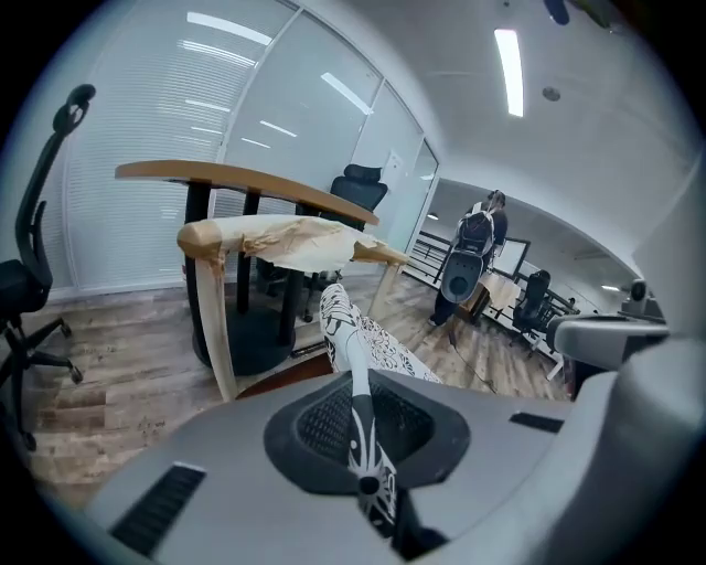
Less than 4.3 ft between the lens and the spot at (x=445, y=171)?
No
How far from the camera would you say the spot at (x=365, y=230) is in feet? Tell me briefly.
Along the camera's viewing axis, the spot at (x=365, y=230) is 6.7 ft out.
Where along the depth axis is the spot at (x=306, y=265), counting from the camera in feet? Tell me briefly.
The spot at (x=306, y=265) has a depth from the camera of 0.7 ft.
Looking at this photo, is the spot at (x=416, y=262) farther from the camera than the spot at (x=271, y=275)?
Yes
